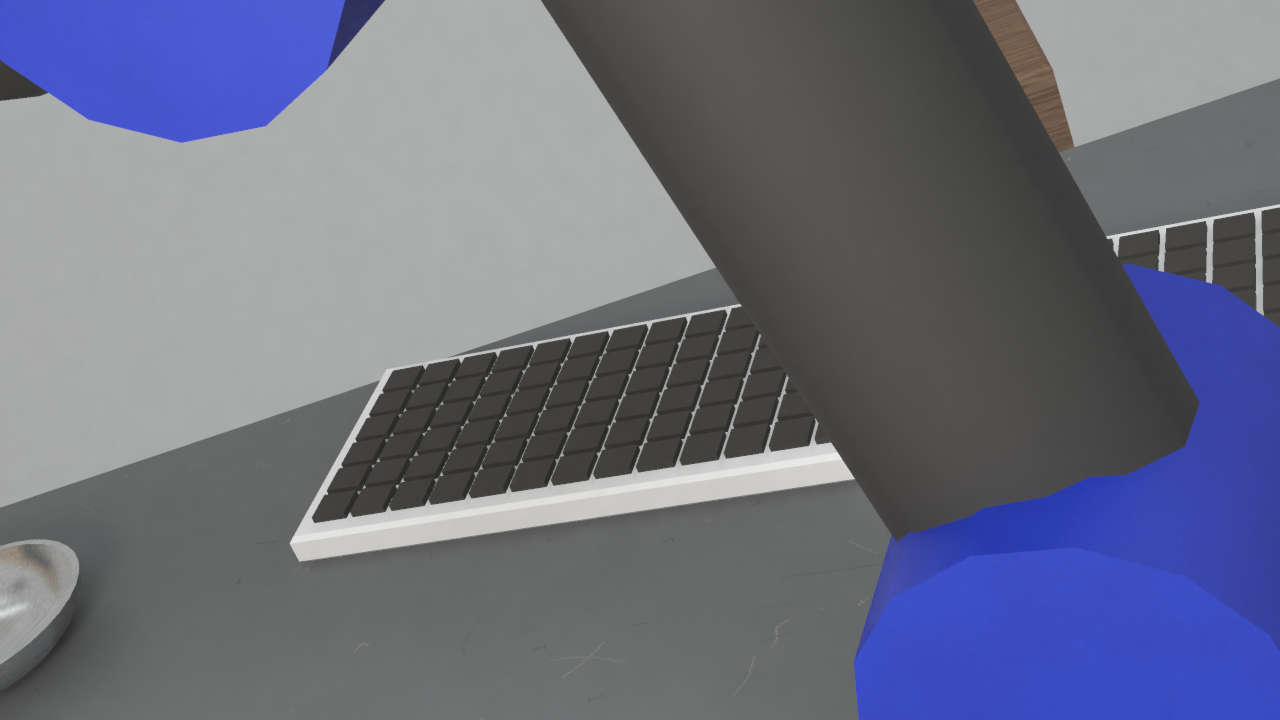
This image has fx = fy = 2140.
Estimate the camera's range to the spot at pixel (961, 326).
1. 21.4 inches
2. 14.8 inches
2
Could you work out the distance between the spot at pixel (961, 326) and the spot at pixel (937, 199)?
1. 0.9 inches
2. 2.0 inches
1
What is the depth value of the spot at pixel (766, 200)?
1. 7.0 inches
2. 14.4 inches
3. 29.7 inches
2
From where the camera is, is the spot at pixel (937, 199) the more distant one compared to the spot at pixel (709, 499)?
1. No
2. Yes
1
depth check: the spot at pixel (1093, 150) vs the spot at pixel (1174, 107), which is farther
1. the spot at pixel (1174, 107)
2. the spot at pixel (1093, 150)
1
